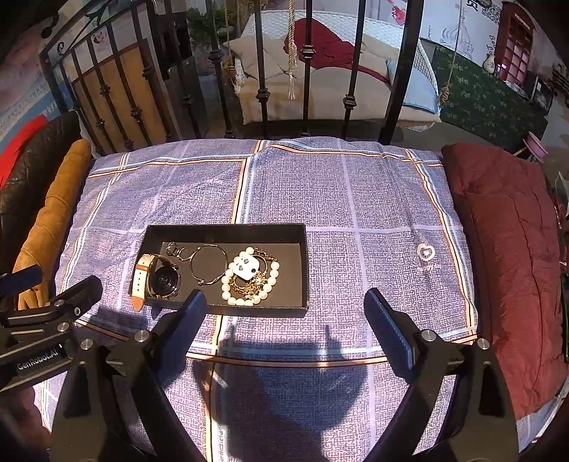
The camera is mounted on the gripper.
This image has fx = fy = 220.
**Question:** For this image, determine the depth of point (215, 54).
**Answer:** 38.9 cm

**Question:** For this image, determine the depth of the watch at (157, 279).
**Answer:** 23.8 cm

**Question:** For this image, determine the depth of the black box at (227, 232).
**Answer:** 25.4 cm

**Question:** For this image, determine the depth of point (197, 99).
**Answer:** 104.4 cm

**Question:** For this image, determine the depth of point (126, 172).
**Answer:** 36.6 cm

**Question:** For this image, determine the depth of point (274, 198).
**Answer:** 31.4 cm

